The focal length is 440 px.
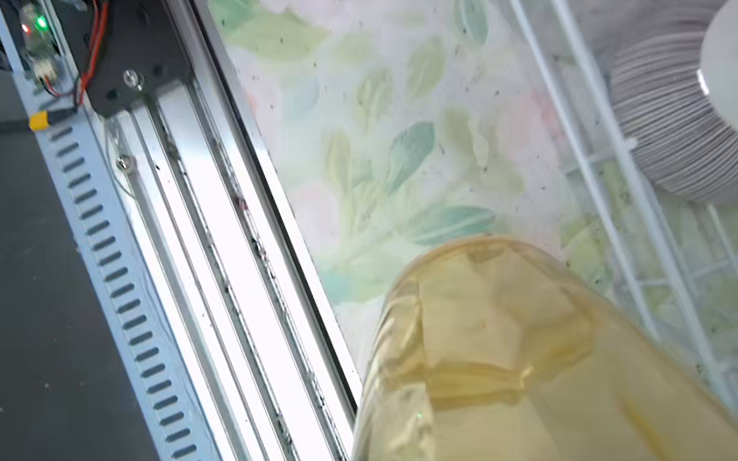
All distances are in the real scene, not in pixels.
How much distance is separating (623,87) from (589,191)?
6.0 centimetres

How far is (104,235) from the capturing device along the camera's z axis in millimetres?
292

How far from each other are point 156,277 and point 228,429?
0.346ft

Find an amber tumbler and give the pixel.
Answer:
[550, 438]

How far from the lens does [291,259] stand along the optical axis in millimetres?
287

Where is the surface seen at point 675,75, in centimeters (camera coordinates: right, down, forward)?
(14.3, -6.8, 21.5)

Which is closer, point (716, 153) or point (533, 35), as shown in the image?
point (716, 153)

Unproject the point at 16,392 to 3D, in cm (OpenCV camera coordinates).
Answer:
(-24.5, 10.5, 29.2)

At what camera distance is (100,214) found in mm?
292

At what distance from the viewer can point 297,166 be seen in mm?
286

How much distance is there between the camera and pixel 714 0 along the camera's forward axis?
213 millimetres

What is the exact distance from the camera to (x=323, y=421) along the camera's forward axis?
0.29 m

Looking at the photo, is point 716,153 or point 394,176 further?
point 394,176

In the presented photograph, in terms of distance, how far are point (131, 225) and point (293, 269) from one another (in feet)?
0.37

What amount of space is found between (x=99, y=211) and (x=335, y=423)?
0.21 meters

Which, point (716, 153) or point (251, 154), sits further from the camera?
point (251, 154)

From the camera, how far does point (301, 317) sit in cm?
28.6

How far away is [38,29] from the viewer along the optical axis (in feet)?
0.96
